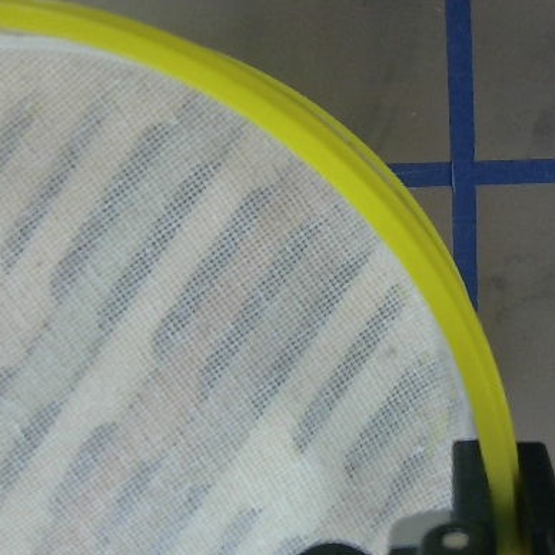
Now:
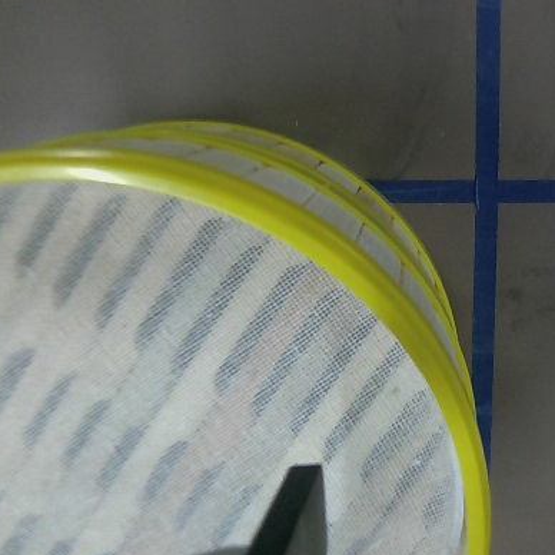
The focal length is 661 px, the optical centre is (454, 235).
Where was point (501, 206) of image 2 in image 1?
[479, 189]
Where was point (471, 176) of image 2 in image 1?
[446, 158]
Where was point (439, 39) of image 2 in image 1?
[407, 13]
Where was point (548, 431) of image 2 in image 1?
[539, 429]
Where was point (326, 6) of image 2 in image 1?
out of view
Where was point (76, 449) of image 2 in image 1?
out of view
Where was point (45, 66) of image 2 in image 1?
out of view
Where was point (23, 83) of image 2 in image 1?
out of view
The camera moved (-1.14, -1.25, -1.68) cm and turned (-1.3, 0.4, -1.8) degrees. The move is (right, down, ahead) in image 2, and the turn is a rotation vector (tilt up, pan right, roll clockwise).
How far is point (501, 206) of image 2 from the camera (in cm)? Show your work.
Match in image 1: (479, 189)
Lens distortion: small
Corrected for the turn = (479, 189) rotated by (1.3, -0.4, 1.8) degrees = (476, 175)
Shift in y = 175 − 206 = -31 px
Pixels from centre = 175 − 235 = -60 px
Depth = (focal length × move down − pixels from centre × move ahead) ÷ shift = (661 × (-1.25) − (-60) × (-1.68)) ÷ (-31) = (-826.25 − 100.8) ÷ (-31) = -927.05 ÷ (-31) = 29.9 cm
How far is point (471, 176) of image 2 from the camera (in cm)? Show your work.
Match in image 1: (446, 158)
Lens distortion: small
Corrected for the turn = (446, 158) rotated by (1.3, -0.4, 1.8) degrees = (444, 142)
Shift in y = 142 − 176 = -34 px
Pixels from centre = 142 − 235 = -93 px
Depth = (focal length × move down − pixels from centre × move ahead) ÷ shift = (661 × (-1.25) − (-93) × (-1.68)) ÷ (-34) = (-826.25 − 156.24) ÷ (-34) = -982.49 ÷ (-34) = 28.9 cm
